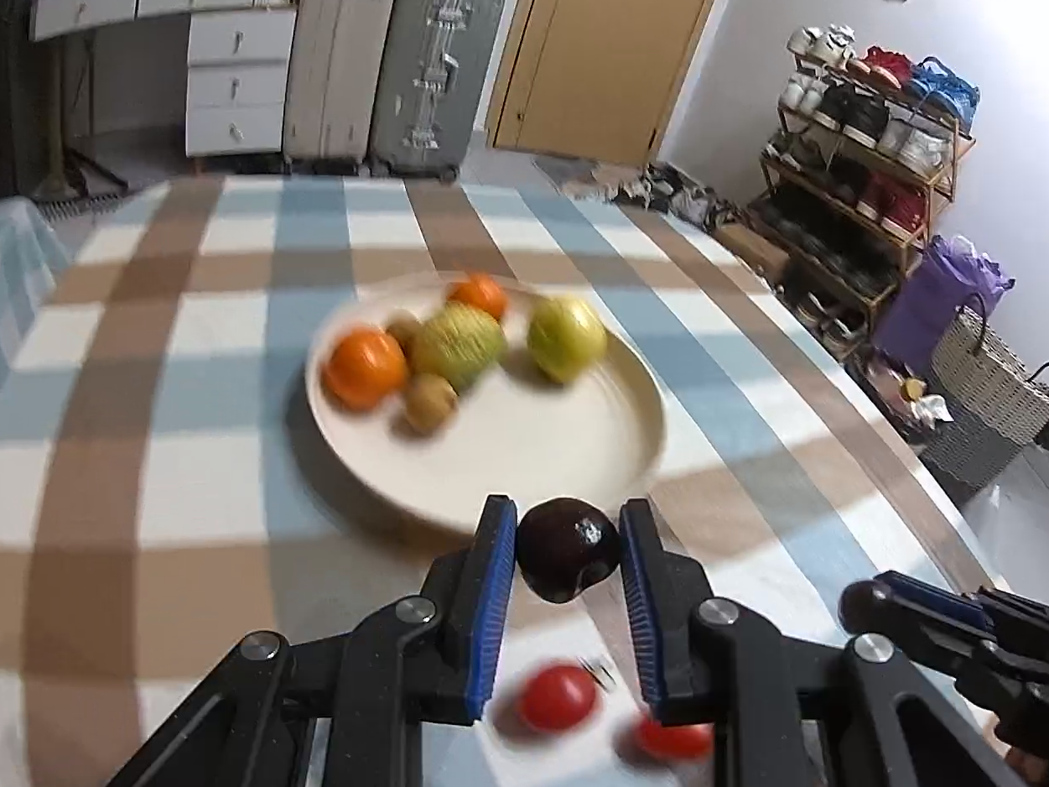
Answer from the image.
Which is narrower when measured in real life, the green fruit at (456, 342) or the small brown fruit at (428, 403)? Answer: The small brown fruit
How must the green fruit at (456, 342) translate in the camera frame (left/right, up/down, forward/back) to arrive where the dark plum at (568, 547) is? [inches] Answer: Right 2.3 inches / down 2.3 inches / back 5.8 inches
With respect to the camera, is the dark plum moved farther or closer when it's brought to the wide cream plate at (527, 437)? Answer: Farther
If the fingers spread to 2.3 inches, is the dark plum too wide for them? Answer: Nope
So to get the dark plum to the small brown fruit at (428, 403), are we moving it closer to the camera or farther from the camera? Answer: Farther
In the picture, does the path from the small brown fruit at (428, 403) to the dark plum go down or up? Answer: Down
